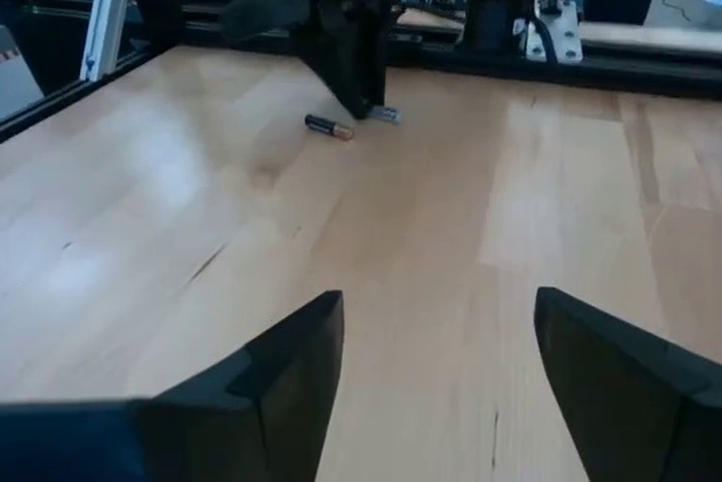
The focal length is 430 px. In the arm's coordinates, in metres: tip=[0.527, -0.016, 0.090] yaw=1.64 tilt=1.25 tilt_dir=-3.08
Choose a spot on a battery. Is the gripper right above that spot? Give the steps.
Battery: at (318, 125)
Spot straight below the gripper: (423, 467)
Error right in the image ≈ -0.072 m
Error up in the image ≈ 0.247 m
Image right, in the arm's axes = (cos(yaw), sin(yaw)) = (cos(1.64), sin(1.64)) = (-0.069, 0.998)
Image up, in the arm's axes = (-sin(yaw), cos(yaw)) = (-0.998, -0.069)
Move = error right × image right + error up × image up = -0.072 × (-0.069, 0.998) + 0.247 × (-0.998, -0.069) = (-0.242, -0.089) m
Target = tip + move = (0.527, -0.016) + (-0.242, -0.089) = (0.285, -0.105) m
Length of the move = √((-0.242)² + (-0.089)²) = 0.258 m
Lined up (within 0.02 m)? 0.258 ≥ 0.02, so no
